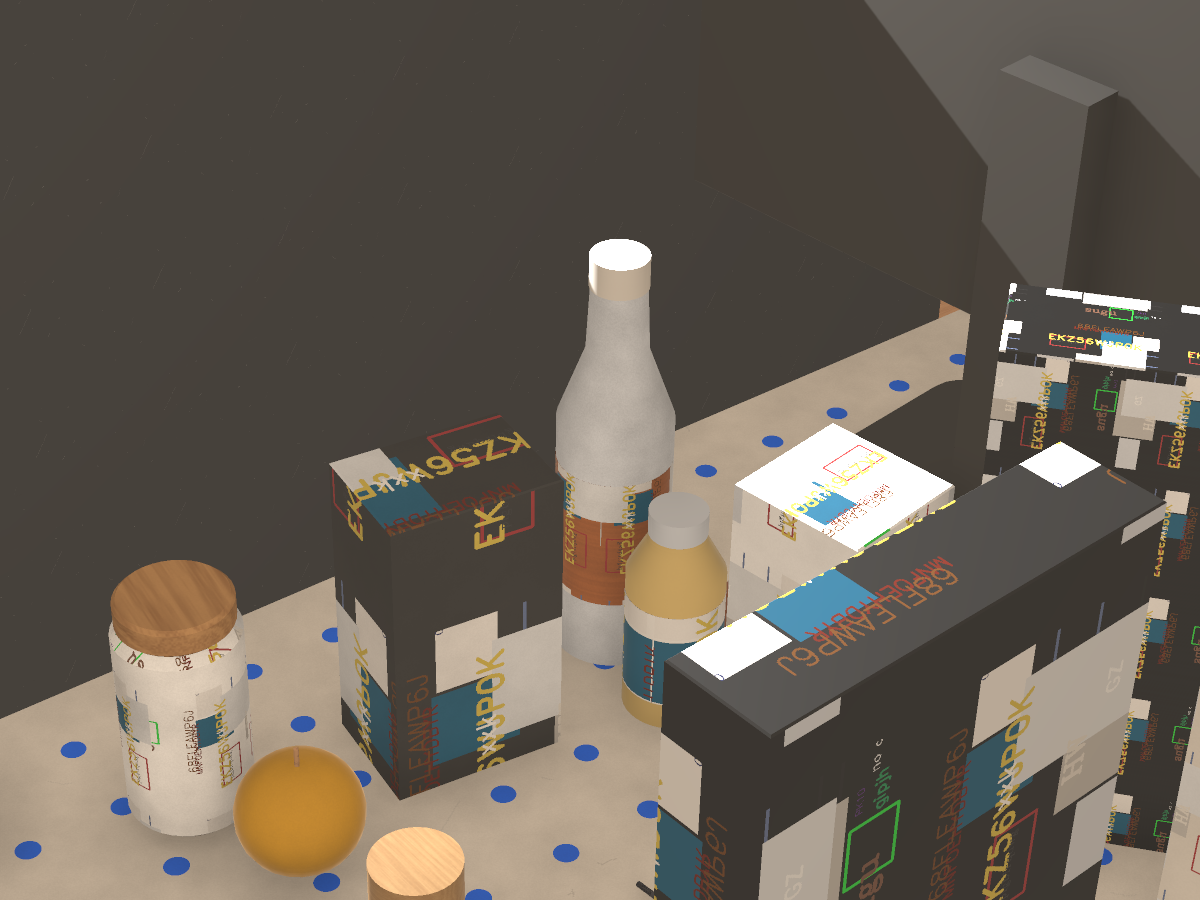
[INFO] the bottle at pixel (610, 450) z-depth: 1245 mm
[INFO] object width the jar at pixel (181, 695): 60 mm
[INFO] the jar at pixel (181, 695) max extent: 135 mm
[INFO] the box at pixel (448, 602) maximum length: 176 mm
